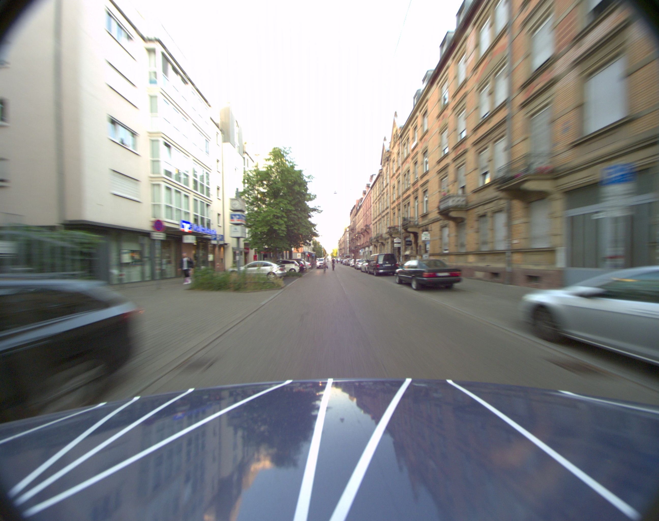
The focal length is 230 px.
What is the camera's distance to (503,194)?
1016cm

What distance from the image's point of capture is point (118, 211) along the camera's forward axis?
12.3 meters

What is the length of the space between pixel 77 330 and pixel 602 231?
12.6 meters

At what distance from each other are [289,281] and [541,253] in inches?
544

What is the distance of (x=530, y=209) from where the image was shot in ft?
33.2

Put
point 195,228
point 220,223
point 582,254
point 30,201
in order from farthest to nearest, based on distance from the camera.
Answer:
1. point 220,223
2. point 195,228
3. point 30,201
4. point 582,254

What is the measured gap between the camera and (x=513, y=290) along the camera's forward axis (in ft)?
32.9

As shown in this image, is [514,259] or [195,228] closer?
[514,259]

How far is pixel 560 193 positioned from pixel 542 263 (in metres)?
2.73

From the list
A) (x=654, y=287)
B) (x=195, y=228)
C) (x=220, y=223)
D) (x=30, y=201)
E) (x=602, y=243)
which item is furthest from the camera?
(x=220, y=223)

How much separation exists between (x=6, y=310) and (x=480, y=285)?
14.5m

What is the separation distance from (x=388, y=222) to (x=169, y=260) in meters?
27.7

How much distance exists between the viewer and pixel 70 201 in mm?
10563

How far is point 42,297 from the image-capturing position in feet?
7.71

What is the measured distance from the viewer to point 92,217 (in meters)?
11.0

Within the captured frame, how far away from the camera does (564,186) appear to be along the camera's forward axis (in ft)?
27.7

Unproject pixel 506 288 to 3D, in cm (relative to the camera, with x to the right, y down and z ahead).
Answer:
(807, 117, 1064)

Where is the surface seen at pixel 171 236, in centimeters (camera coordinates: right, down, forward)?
(-1133, -189, 1649)

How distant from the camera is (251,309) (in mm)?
7886

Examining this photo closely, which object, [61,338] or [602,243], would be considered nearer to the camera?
[61,338]

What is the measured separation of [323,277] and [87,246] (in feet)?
50.6

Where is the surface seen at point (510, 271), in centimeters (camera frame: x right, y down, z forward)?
(844, 38, 1089)
